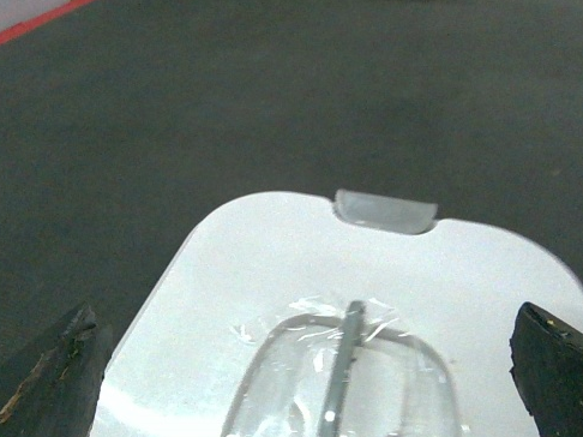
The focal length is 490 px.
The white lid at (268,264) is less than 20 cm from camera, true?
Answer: no
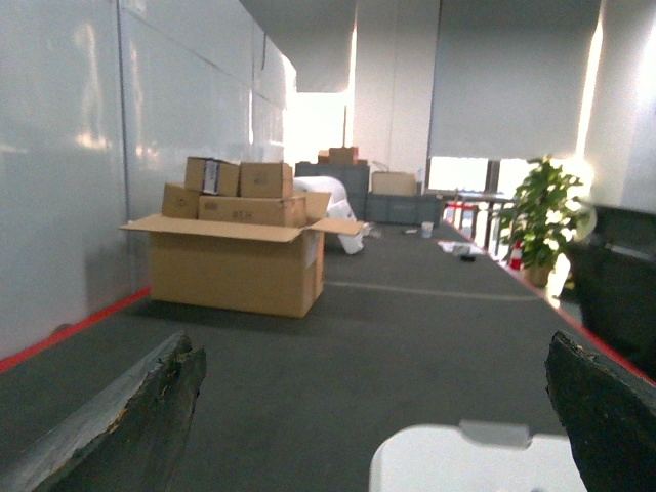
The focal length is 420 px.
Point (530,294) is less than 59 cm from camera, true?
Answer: no
